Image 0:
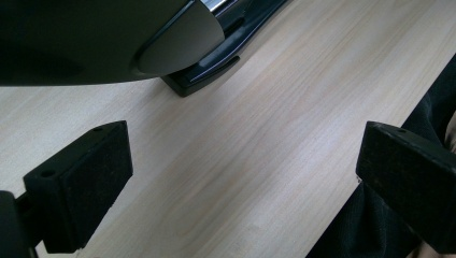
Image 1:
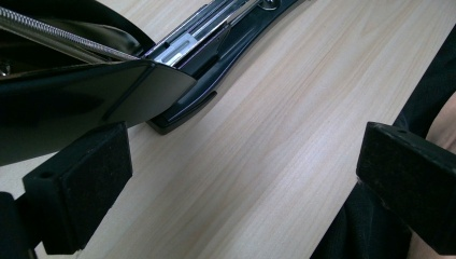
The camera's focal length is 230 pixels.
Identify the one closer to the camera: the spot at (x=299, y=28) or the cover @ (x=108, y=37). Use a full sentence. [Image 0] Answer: Measured from the camera, the closer of the spot at (x=299, y=28) and the cover @ (x=108, y=37) is the cover @ (x=108, y=37).
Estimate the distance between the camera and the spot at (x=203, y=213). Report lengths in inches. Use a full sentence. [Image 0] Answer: The z-distance from the camera to the spot at (x=203, y=213) is 5.9 inches.
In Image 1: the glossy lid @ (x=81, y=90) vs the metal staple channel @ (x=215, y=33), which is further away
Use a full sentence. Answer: Comparing how far the glossy lid @ (x=81, y=90) and the metal staple channel @ (x=215, y=33) are from the camera, the farther is the metal staple channel.
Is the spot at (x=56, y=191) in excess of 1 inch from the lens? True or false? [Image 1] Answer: True.
